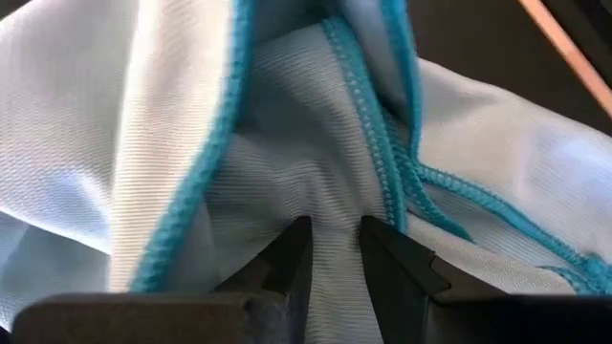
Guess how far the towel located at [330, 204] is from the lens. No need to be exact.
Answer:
10 cm
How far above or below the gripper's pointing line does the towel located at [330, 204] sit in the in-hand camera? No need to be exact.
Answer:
Up: 1 cm
